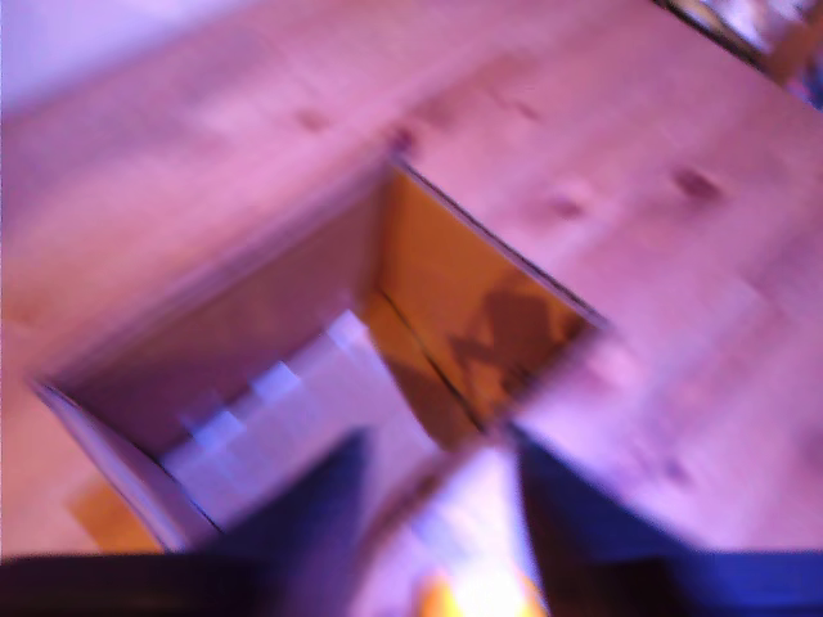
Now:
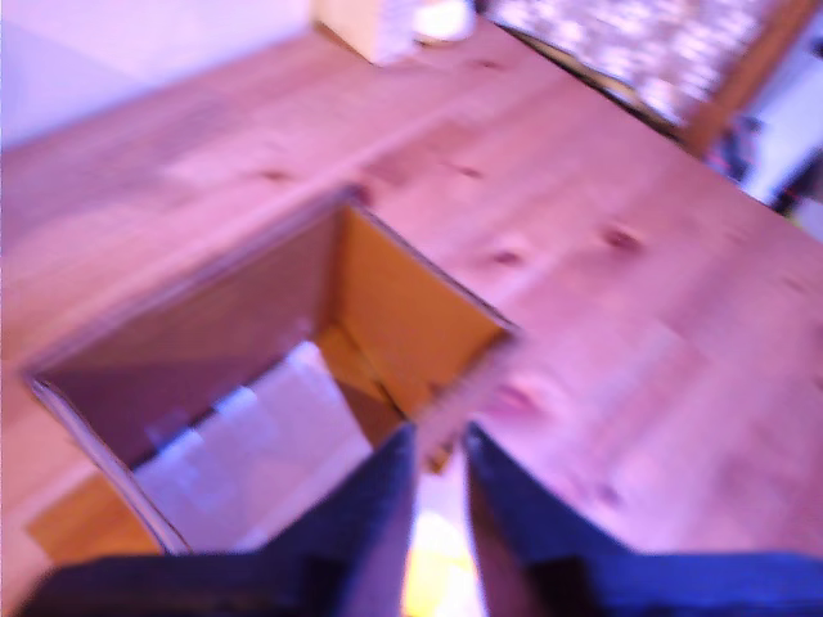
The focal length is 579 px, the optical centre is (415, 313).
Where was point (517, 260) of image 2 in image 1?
[579, 211]
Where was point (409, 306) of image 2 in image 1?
[467, 283]
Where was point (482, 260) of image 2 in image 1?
[540, 212]
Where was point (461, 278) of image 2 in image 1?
[515, 233]
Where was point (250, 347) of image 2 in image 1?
[290, 324]
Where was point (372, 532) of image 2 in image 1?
on the gripper
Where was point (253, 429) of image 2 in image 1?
[297, 405]
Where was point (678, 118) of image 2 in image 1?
[761, 42]
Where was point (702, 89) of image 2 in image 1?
[794, 6]
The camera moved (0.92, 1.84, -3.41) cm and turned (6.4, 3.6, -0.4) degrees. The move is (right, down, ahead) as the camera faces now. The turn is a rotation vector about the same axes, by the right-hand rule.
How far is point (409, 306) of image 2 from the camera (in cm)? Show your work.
Same point in image 1: (467, 283)
Lens distortion: small
With the camera's turn undone = (467, 283) rotated by (-6.4, -3.6, 0.4) degrees = (430, 348)
Disparity in y = 348 - 306 = 42 px
Pixels from centre = 348 - 313 = 35 px
Depth = (focal length * move down - pixels from centre * move ahead) / disparity = (579 * 1.84 - 35 * (-3.41)) / 42 = (1065.36 - (-119.35)) / 42 = 1184.71 / 42 = 28.2 cm
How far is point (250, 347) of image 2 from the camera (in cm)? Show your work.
Same point in image 1: (290, 324)
Lens distortion: small
With the camera's turn undone = (290, 324) rotated by (-6.4, -3.6, 0.4) degrees = (250, 389)
Disparity in y = 389 - 347 = 42 px
Pixels from centre = 389 - 313 = 76 px
Depth = (focal length * move down - pixels from centre * move ahead) / disparity = (579 * 1.84 - 76 * (-3.41)) / 42 = (1065.36 - (-259.16)) / 42 = 1324.52 / 42 = 31.5 cm
